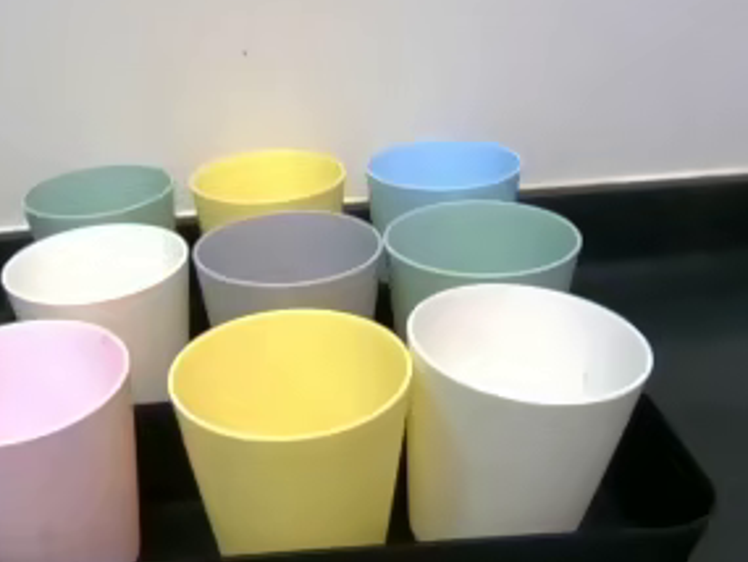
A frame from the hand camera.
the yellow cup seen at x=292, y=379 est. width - 2.4 inches
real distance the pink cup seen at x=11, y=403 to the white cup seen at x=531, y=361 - 6.8 inches
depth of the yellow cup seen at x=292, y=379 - 11.3 inches
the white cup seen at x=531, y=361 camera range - 11.1 inches
